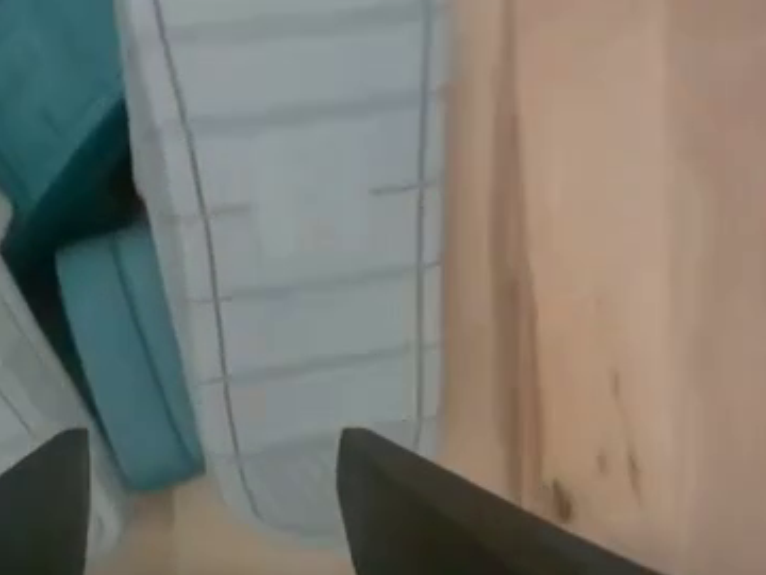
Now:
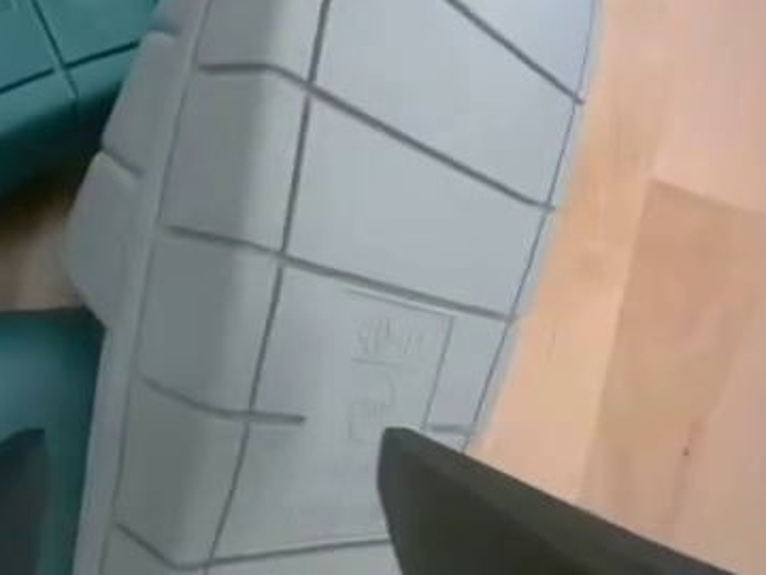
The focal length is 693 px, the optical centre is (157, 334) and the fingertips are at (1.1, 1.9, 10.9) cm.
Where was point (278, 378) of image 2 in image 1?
[215, 186]
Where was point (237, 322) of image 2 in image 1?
[171, 167]
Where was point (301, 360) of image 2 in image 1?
[227, 171]
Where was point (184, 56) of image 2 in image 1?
[124, 52]
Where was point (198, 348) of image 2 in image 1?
[167, 192]
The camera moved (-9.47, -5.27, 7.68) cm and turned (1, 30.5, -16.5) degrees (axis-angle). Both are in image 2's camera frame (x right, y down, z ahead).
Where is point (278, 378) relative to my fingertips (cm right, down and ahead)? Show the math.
Match in image 1: (215, 186)
Lens distortion: small
Corrected for the turn = (215, 186) rotated by (-1, -30.5, 16.5) degrees = (-126, 154)
Parallax in x = -126 - 278 = -404 px
Pixels from centre = -126 - 157 = -283 px
Depth = (focal length · move right - pixels from centre · move ahead) / parallax = (693 · (-9.47) - (-283) · 7.68) / (-404) = (-6562.71 - (-2173.44)) / (-404) = -4389.27 / (-404) = 10.9 cm
Right of the camera = (x - centre x) · depth / focal length = (278 - 157) · 10.9 / 693 = 1.9 cm
Down from the camera = (y - centre y) · depth / focal length = (378 - 334) · 10.9 / 693 = 0.7 cm
Offset = (right, down, depth) - fingertips = (1.9, 0.7, 10.9) - (1.1, 1.9, 10.9) = (0.8, -1.2, 0.0) cm
Would the fingertips close on that exact spot? maybe
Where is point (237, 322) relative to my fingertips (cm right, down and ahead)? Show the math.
Match in image 1: (171, 167)
Lens distortion: small
Corrected for the turn = (171, 167) rotated by (-1, -30.5, 16.5) degrees = (-170, 114)
Parallax in x = -170 - 237 = -407 px
Pixels from centre = -170 - 157 = -327 px
Depth = (focal length · move right - pixels from centre · move ahead) / parallax = (693 · (-9.47) - (-327) · 7.68) / (-407) = (-6562.71 - (-2511.36)) / (-407) = -4051.35 / (-407) = 10.0 cm
Right of the camera = (x - centre x) · depth / focal length = (237 - 157) · 10.0 / 693 = 1.2 cm
Down from the camera = (y - centre y) · depth / focal length = (322 - 334) · 10.0 / 693 = -0.2 cm
Offset = (right, down, depth) - fingertips = (1.2, -0.2, 10.0) - (1.1, 1.9, 10.9) = (0.1, -2.1, -0.9) cm
Would the fingertips close on that exact spot? no
